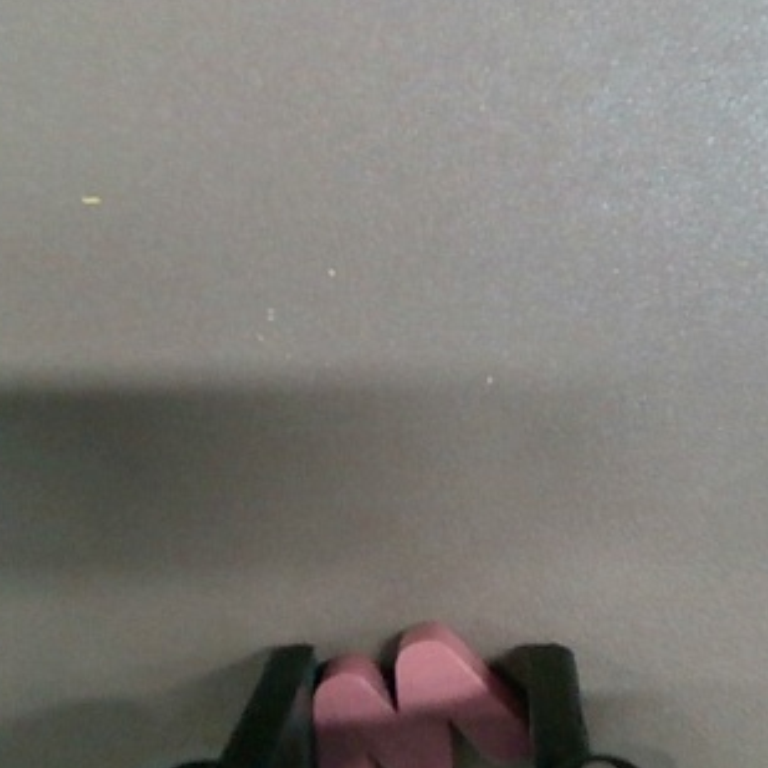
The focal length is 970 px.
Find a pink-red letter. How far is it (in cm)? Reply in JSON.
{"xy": [411, 734], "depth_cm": 15.1}
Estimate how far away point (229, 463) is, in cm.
15.6
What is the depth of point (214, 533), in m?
0.157
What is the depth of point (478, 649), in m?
0.158
